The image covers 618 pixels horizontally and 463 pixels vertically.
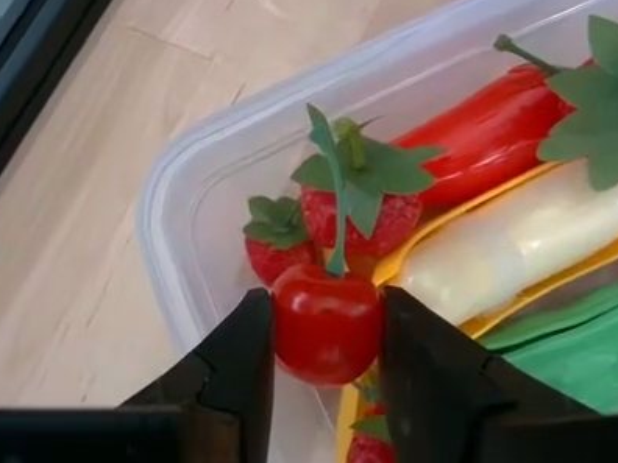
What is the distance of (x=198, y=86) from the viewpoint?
0.187 m

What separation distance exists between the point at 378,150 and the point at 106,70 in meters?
0.122

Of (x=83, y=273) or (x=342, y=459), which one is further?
(x=83, y=273)

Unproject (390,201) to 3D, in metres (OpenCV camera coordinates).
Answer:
(0.020, -0.007, 0.125)

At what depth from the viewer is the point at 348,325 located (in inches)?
3.69

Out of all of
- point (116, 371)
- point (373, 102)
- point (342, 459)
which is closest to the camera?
point (342, 459)

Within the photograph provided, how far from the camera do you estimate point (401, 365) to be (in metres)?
0.085

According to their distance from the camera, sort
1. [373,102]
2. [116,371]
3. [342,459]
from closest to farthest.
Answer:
[342,459] → [373,102] → [116,371]

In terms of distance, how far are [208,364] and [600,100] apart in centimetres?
10.6

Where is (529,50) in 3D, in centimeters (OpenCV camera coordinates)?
(6.1, -5.0, 14.2)

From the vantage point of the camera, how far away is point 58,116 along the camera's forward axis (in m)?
0.187

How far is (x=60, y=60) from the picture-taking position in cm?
18.7

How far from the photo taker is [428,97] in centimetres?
14.5

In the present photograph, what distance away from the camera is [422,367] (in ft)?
0.254

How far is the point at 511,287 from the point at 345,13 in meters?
0.119

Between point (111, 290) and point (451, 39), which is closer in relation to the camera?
point (451, 39)

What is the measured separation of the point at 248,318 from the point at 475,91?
100 millimetres

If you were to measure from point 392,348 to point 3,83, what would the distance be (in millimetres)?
169

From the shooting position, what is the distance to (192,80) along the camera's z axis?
187mm

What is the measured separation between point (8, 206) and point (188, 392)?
0.505 ft

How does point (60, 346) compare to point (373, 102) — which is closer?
point (373, 102)

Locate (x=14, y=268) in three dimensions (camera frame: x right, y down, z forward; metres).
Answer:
(-0.105, 0.013, 0.174)

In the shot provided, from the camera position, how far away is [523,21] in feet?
0.448
